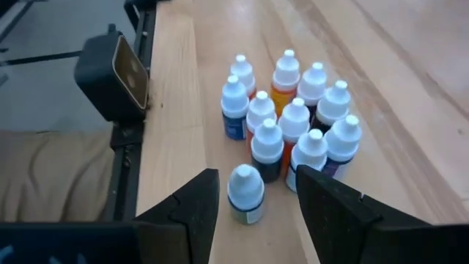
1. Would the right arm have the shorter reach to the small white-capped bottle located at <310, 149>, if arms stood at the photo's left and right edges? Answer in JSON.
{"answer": "yes"}
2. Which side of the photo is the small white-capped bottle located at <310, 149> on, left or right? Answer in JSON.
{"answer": "right"}
